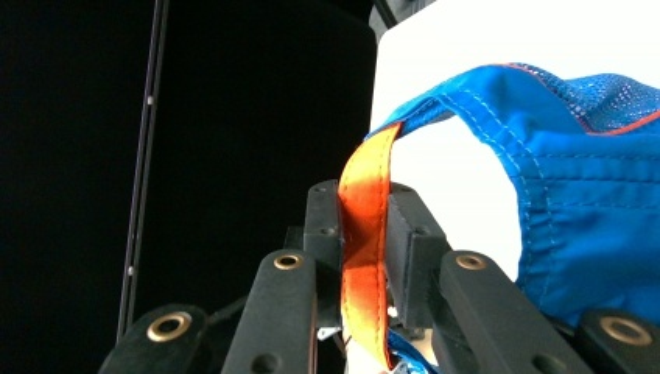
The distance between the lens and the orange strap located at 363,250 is 0.11 m.
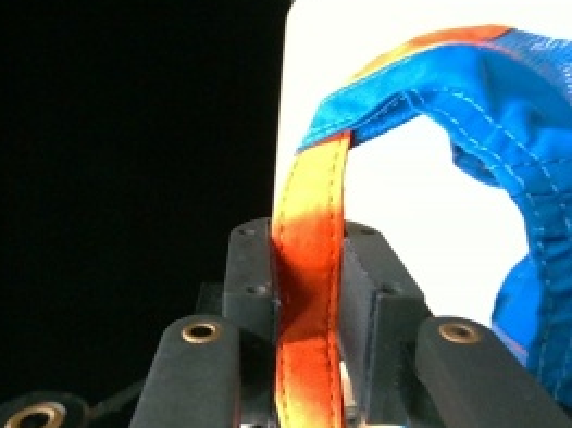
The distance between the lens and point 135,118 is 1.14 m.
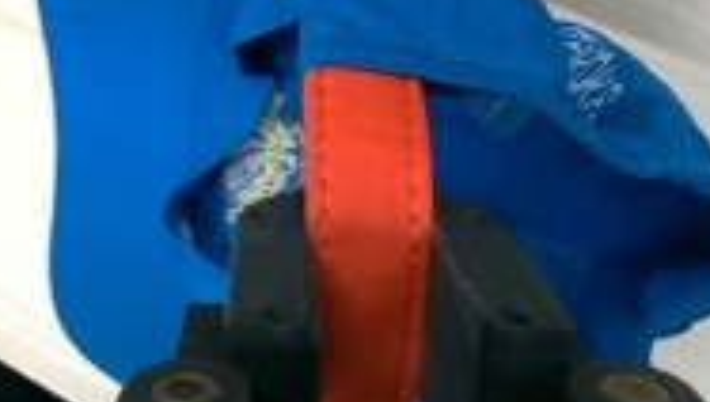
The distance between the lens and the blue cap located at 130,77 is 0.31 m.
